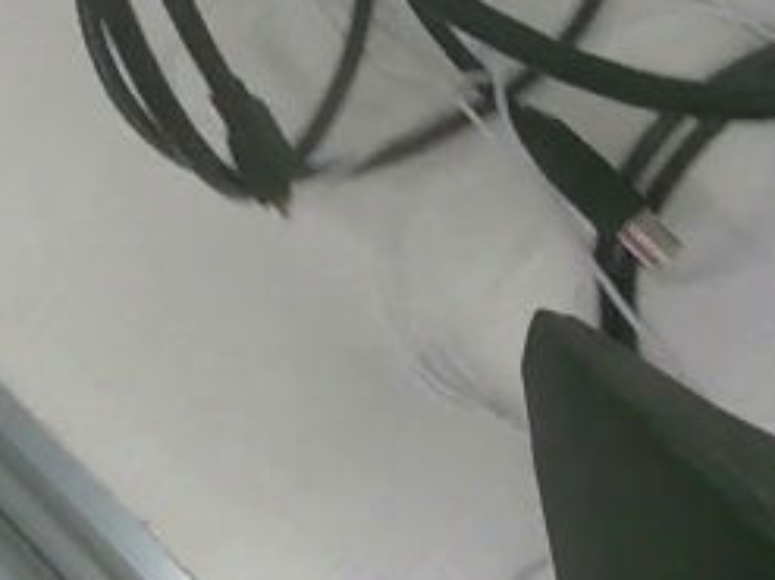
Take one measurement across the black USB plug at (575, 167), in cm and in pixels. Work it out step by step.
Actual size: about 5.7 cm
Opposite edges: (514, 106), (667, 259)
Size in pixels = sqrt((667 - 514)^2 + (259 - 106)^2) = 216 px
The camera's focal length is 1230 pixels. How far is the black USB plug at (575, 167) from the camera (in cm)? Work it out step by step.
Depth = focal length * actual size / size in pixels = 1230 * 5.7 / 216 = 32.5 cm
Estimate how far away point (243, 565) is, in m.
0.344
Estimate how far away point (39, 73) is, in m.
0.379
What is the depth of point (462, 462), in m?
0.327
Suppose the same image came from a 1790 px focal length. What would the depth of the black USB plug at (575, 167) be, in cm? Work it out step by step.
Depth = focal length * actual size / size in pixels = 1790 * 5.7 / 216 = 47.2 cm
